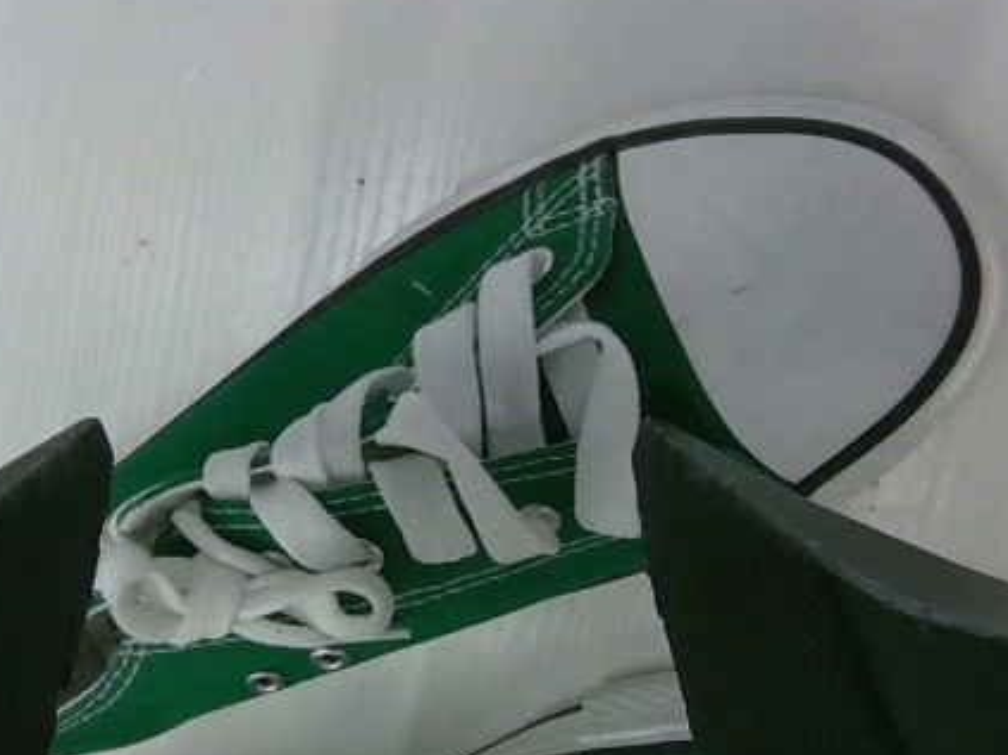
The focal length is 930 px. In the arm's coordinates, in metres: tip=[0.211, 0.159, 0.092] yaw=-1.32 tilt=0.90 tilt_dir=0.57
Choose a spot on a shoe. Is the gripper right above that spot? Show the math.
Shoe: at (387, 601)
Where the gripper would land: (405, 425)
Gap right in the picture ≈ -0.004 m
Gap up in the picture ≈ -0.033 m
Picture right, in the arm's axes = (cos(yaw), sin(yaw)) = (cos(-1.32), sin(-1.32)) = (0.248, -0.969)
Picture up, in the arm's axes = (-sin(yaw), cos(yaw)) = (0.969, 0.248)
Move = gap right × picture right + gap up × picture up = -0.004 × (0.248, -0.969) + (-0.033) × (0.969, 0.248) = (-0.033, -0.004) m
New position = tip + move = (0.211, 0.159) + (-0.033, -0.004) = (0.178, 0.155) m
Length of the move = √((-0.033)² + (-0.004)²) = 0.033 m
Lined up (within 0.02 m)? 0.033 ≥ 0.02, so no
